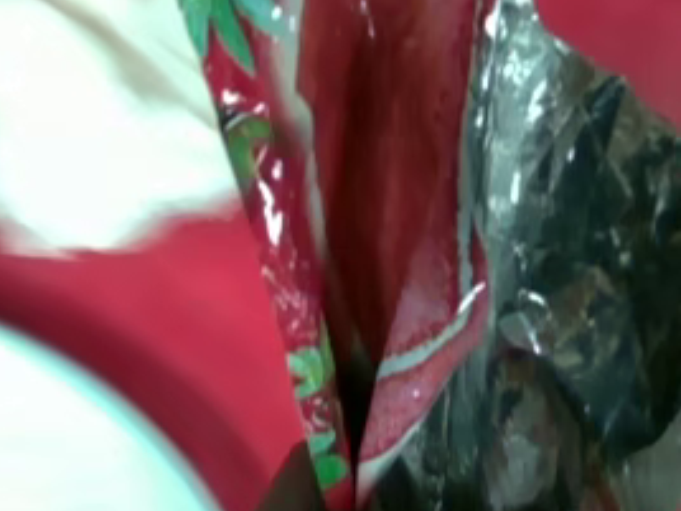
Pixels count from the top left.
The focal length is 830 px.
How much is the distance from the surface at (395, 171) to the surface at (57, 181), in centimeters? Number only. 8.5
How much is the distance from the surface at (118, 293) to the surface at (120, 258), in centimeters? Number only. 0.8
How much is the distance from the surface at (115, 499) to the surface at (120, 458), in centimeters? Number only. 1.1
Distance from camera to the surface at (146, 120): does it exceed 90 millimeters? Yes
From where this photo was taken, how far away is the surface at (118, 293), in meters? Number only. 0.177
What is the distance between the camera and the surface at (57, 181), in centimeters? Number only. 14.4
